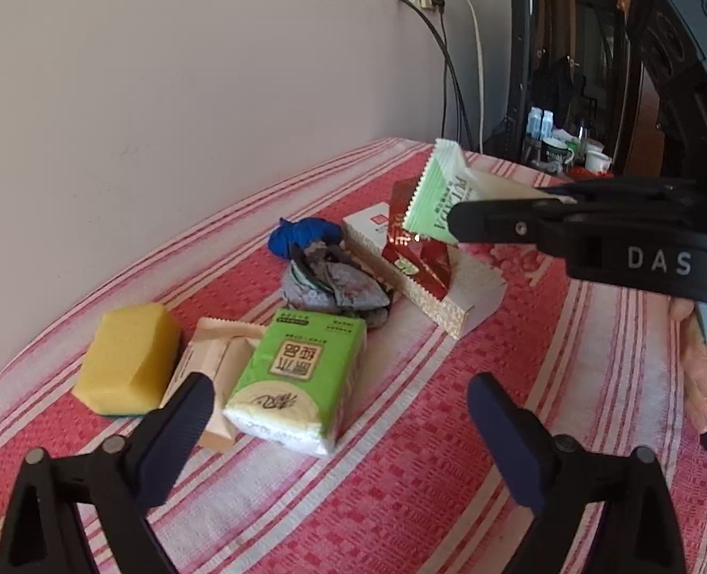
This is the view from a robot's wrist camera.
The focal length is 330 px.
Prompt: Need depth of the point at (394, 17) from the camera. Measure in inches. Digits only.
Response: 14.7

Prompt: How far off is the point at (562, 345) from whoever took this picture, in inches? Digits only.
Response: 6.6

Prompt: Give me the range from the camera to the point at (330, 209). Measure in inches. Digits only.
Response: 11.7

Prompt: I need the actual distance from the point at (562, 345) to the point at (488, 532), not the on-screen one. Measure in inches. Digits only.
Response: 4.7

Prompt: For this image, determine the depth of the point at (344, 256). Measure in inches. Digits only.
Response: 7.8

